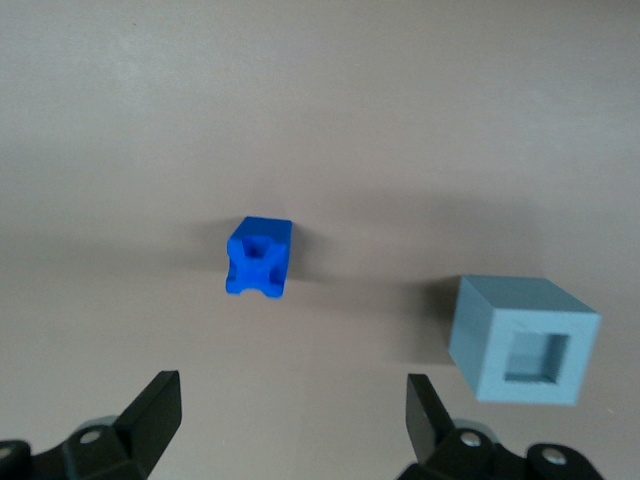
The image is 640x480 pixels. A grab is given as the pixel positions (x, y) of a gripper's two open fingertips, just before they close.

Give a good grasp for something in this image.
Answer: [[218, 255], [300, 261]]

